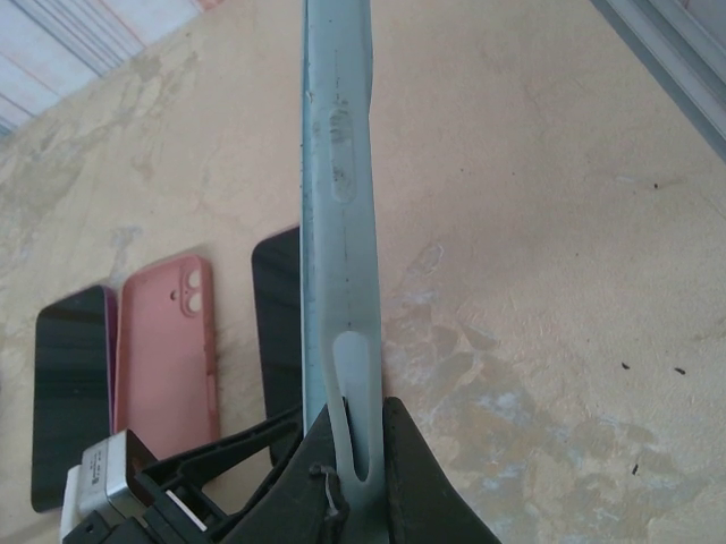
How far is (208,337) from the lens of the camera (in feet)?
0.962

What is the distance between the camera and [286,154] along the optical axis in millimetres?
326

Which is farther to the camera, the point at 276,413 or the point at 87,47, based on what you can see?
the point at 87,47

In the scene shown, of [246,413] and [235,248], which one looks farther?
[235,248]

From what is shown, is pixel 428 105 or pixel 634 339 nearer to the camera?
pixel 634 339

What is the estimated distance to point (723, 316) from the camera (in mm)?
208

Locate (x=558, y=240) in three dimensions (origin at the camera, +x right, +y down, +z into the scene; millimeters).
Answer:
(108, -16, 244)

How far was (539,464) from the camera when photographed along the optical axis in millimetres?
214

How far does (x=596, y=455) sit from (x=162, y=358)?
10.46 inches

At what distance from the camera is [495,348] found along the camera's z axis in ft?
0.779

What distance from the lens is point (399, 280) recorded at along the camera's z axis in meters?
0.267

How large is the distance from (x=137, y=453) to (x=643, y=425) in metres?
0.245

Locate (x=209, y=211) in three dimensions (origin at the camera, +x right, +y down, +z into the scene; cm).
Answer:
(-11.3, -4.3, 33.4)

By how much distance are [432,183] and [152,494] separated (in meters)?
0.222

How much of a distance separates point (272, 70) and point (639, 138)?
0.873ft

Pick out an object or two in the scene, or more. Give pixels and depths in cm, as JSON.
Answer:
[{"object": "dark phone", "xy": [70, 385], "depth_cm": 31.5}, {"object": "pink case", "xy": [168, 341], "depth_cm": 30.8}]

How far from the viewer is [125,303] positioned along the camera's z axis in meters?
0.325

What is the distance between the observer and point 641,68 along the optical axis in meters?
0.259
